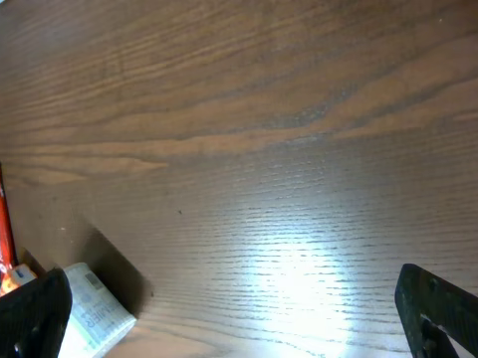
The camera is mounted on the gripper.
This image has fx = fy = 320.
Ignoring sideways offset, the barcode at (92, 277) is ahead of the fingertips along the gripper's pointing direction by 18.2 cm.
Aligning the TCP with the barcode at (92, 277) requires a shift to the left.
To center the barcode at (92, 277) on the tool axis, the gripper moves 13.8 cm left and 15.8 cm down.
